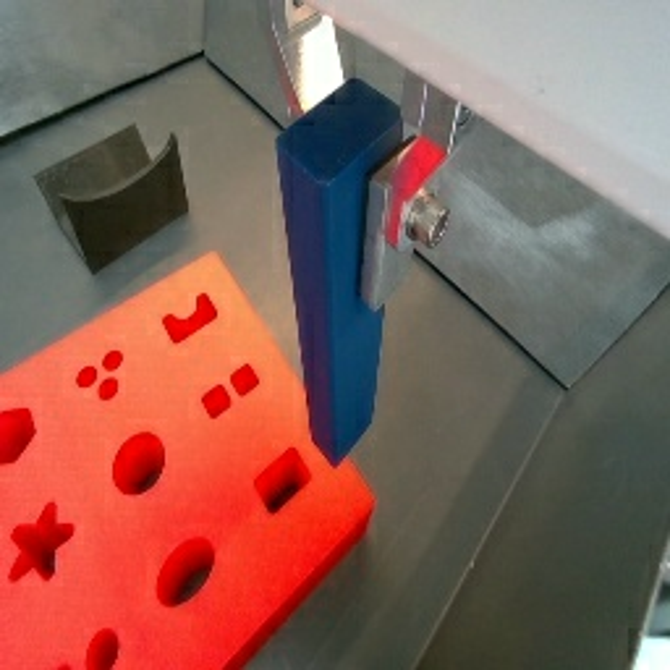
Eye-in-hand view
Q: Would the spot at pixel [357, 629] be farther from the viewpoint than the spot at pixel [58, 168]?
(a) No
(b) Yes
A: a
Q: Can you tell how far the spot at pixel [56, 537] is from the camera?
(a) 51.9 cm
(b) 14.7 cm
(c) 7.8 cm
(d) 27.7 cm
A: d
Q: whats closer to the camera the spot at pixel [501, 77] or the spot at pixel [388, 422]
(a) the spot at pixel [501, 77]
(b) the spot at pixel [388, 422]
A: a
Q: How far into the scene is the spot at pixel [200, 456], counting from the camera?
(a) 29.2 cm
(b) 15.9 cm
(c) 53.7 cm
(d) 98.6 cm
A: a
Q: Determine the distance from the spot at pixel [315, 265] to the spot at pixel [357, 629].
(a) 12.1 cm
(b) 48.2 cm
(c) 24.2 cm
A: c
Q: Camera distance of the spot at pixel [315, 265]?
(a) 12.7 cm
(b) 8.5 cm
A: a
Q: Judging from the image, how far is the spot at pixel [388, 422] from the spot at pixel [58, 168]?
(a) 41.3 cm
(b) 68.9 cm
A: a
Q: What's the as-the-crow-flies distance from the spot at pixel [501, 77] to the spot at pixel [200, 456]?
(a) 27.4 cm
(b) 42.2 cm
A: a
